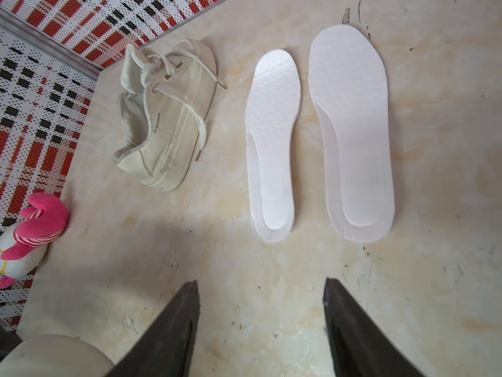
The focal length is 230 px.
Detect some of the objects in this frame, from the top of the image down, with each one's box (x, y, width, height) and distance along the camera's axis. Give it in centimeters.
- white shoe insole: [309, 25, 85, 218]; 25.9 cm
- beige canvas shoe: [113, 39, 112, 152]; 32.1 cm
- white shoe insole: [245, 50, 56, 192]; 30.9 cm

